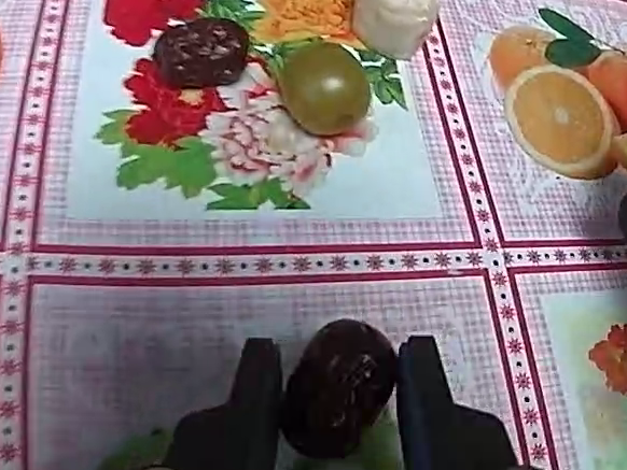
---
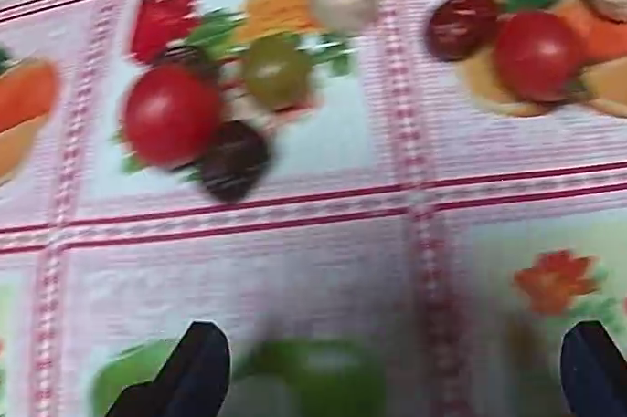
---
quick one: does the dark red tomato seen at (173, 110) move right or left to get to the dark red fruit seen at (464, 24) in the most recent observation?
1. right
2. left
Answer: 1
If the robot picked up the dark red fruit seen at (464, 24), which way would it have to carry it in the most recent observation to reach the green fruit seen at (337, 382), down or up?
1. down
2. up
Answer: 1
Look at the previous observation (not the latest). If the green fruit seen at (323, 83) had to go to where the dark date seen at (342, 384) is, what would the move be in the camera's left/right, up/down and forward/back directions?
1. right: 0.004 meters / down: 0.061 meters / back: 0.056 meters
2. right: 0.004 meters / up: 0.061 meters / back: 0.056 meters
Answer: 1
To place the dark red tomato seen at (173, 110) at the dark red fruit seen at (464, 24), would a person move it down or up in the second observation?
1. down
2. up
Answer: 2
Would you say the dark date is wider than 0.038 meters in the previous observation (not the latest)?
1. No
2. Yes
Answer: 1
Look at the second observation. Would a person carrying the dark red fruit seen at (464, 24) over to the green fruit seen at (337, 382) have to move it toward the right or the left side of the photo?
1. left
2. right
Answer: 1
